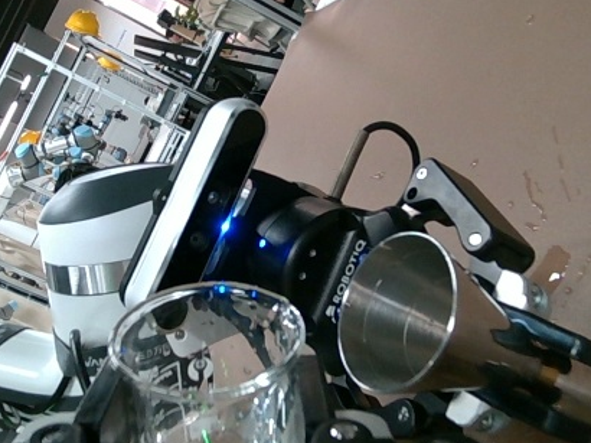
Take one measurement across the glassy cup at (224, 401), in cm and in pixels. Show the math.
Physical size ≈ 3.9 cm
Endpoints: (134, 401), (299, 401)
Apparent size = 299 - 134 = 165 px
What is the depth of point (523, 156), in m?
0.417
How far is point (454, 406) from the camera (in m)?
0.195
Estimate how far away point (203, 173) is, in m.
0.271
